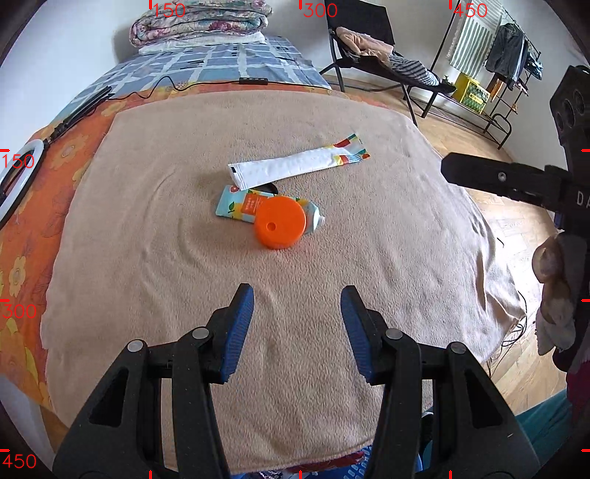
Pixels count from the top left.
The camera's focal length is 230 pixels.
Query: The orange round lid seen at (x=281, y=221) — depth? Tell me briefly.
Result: Roughly 191 mm.
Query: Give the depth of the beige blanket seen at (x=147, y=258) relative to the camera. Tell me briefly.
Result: Close to 174 mm.
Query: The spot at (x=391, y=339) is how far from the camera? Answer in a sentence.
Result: The depth is 70 mm.
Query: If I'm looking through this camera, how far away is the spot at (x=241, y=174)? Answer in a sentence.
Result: It's about 222 mm away.
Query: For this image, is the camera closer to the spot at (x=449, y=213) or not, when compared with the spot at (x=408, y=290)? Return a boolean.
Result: false
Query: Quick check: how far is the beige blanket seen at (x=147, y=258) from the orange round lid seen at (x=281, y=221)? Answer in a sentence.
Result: I'd say 128 mm.
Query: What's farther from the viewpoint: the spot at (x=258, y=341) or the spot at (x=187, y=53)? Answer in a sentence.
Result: It would be the spot at (x=187, y=53).
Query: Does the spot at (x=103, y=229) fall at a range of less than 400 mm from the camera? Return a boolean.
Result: true
